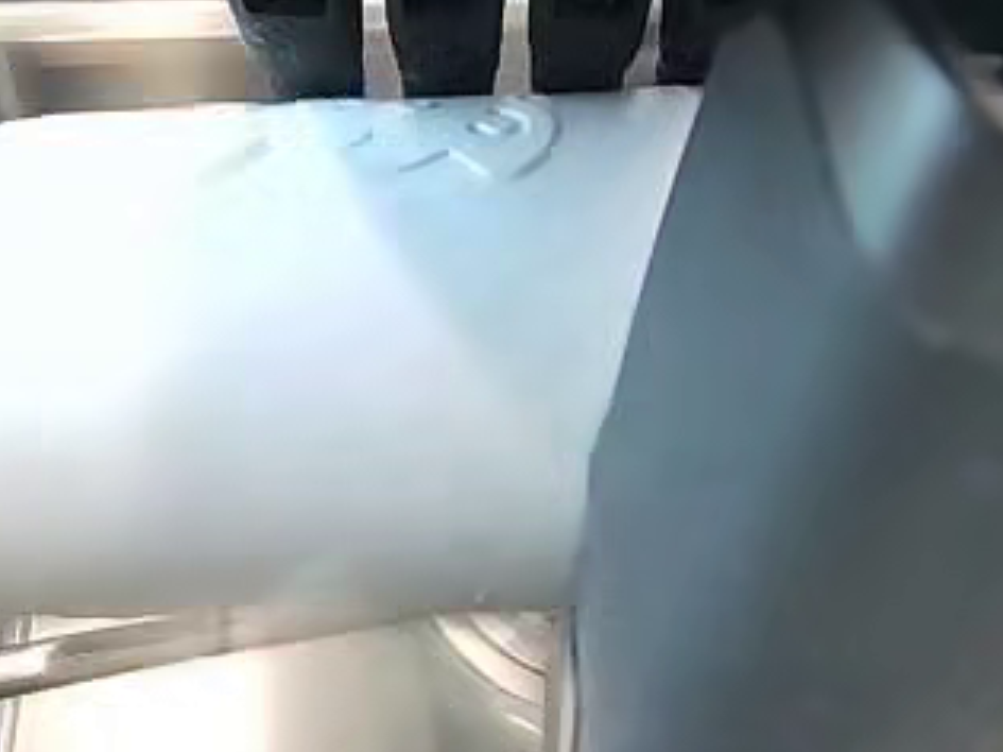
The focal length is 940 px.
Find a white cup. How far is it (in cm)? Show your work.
Pixel: (230, 358)
Endpoints: (288, 102), (305, 608)
Size in pixels = sqrt((305 - 288)^2 + (608 - 102)^2) = 506 px
Actual size: about 4.9 cm
Distance from the camera = focal length * actual size / size in pixels = 940 * 4.9 / 506 = 9.1 cm
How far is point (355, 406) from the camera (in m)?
0.084
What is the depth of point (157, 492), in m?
0.084
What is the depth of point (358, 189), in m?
0.090
